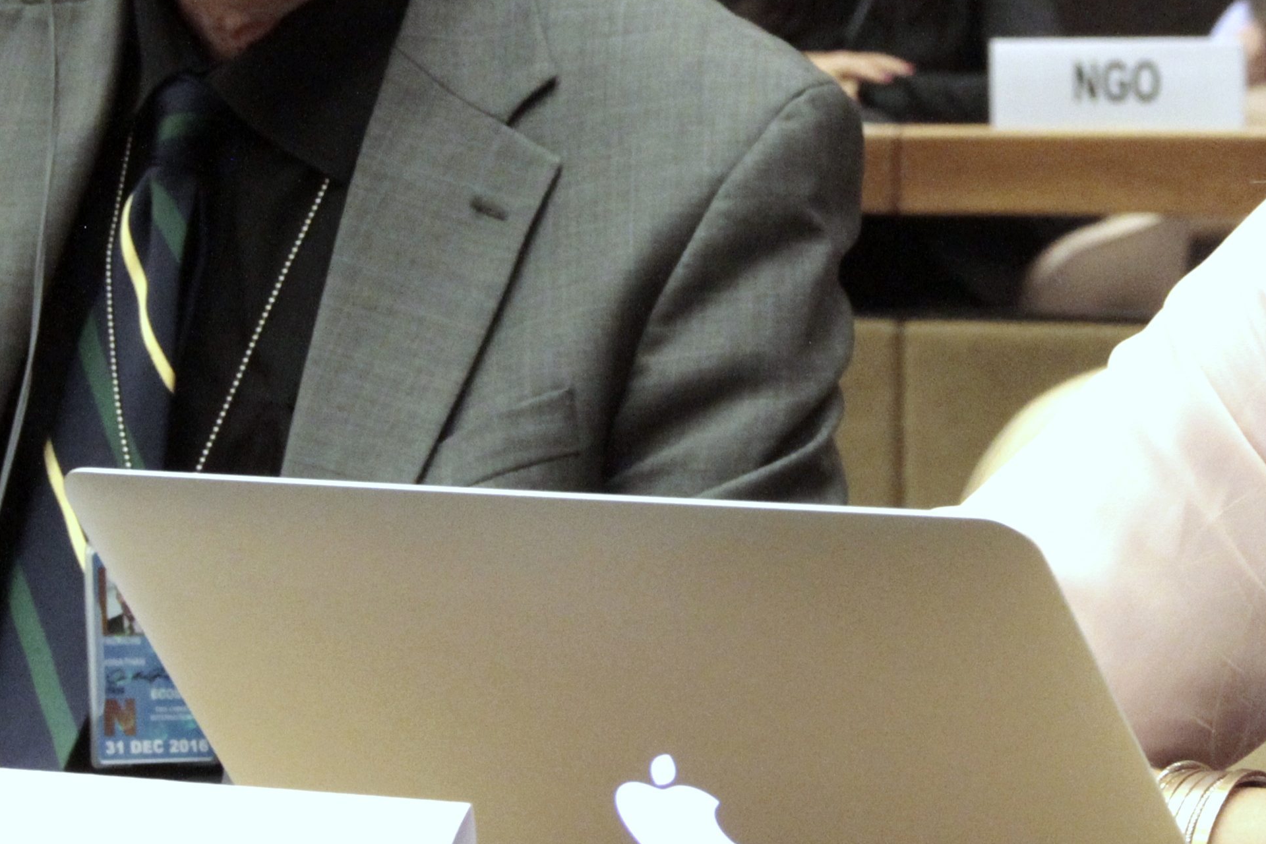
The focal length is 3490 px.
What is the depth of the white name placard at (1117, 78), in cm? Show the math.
Edges: (988, 83), (1246, 84)
Actual size ≈ 33.1 cm
Size in the image = sqrt((1246 - 988)^2 + (84 - 83)^2) = 258 px
Distance from the camera = focal length * actual size / size in the image = 3490 * 33.1 / 258 = 447.7 cm
